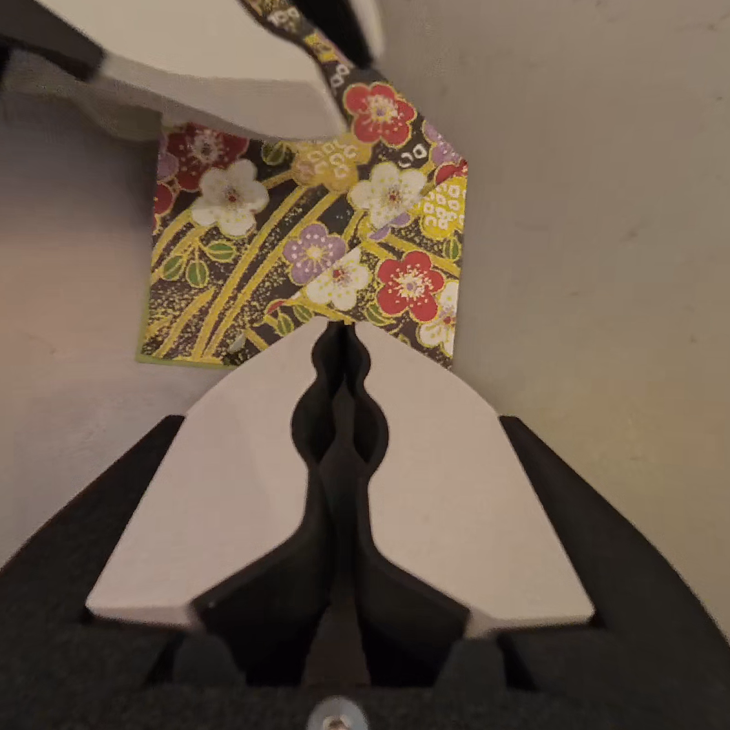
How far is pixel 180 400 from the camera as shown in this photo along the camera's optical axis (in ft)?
0.472

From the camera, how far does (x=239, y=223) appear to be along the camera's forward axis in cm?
15.2

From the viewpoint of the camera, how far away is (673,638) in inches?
2.46

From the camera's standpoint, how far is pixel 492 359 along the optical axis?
0.479ft

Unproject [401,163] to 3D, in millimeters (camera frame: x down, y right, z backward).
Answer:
(-59, 10, -155)

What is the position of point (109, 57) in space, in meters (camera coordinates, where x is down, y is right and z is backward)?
(-0.051, -0.043, -0.085)

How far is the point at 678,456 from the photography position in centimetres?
14.2

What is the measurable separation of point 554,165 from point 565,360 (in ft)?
0.188

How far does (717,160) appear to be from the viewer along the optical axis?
15.5 cm

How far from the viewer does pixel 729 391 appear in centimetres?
14.4

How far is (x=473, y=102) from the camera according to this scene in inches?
6.22

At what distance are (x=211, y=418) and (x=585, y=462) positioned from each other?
10.1 cm

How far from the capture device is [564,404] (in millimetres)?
144

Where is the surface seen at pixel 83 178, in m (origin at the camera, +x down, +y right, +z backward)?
(-0.056, -0.085, -0.154)
